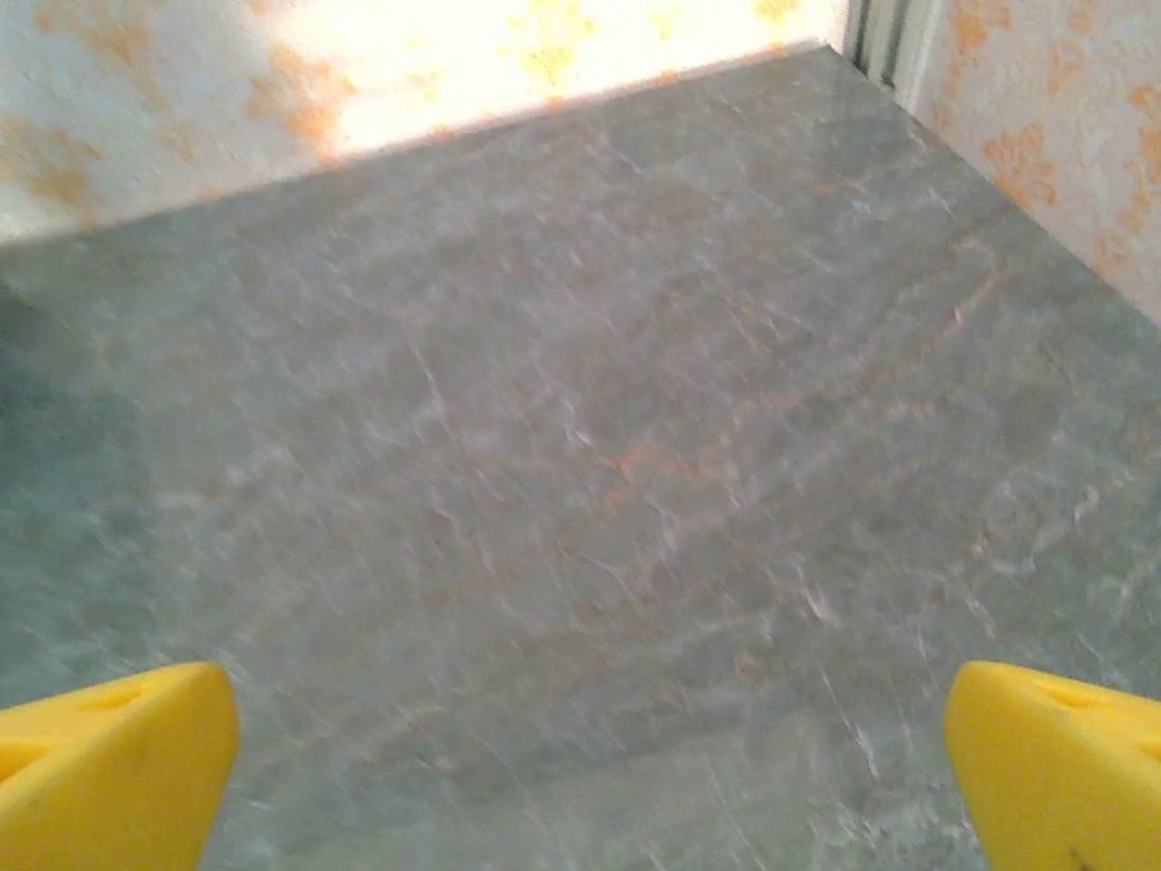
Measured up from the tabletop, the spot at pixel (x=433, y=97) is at two centimetres.
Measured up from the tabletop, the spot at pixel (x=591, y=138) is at zero centimetres.
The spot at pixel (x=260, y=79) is five centimetres above the tabletop.
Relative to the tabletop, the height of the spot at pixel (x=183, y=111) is four centimetres.
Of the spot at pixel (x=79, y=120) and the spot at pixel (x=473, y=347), the spot at pixel (x=79, y=120) is higher.
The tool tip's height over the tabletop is eleven centimetres.
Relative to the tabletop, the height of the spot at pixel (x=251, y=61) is six centimetres.
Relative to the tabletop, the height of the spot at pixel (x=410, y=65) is four centimetres.
